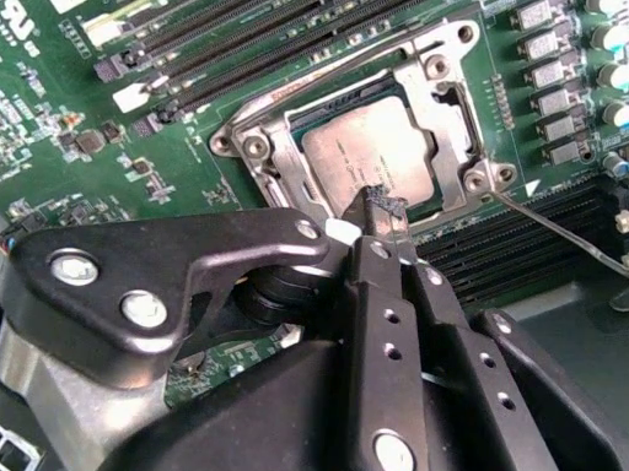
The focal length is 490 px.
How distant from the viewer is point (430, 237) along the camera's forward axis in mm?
202

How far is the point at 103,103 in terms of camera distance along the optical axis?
0.583 feet

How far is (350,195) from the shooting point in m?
0.184

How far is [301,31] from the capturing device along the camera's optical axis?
163mm

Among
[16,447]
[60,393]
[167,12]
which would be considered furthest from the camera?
[16,447]

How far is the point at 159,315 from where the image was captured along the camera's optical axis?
71 mm

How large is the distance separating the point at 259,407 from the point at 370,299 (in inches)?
1.31

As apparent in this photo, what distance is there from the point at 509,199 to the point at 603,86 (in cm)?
5.2

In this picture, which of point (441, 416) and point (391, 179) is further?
point (391, 179)

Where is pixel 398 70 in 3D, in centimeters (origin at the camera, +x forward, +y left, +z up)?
(16.1, -2.8, 5.5)

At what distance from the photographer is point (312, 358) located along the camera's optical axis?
0.082 m

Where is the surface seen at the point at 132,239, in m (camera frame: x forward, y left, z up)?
(0.083, 0.030, -0.001)

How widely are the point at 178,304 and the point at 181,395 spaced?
0.193 metres

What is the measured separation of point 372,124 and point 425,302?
0.082 m

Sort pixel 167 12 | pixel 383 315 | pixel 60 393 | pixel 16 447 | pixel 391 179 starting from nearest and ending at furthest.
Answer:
pixel 60 393
pixel 383 315
pixel 167 12
pixel 391 179
pixel 16 447

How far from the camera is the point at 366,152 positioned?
0.577ft

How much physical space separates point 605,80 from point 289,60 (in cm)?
11.1

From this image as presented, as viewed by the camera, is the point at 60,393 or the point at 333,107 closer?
the point at 60,393

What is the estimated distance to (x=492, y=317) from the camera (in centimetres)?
11.7

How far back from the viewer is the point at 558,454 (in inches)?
3.80

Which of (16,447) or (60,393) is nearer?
(60,393)

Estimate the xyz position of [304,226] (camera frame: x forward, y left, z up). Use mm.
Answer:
(114, 2, 2)
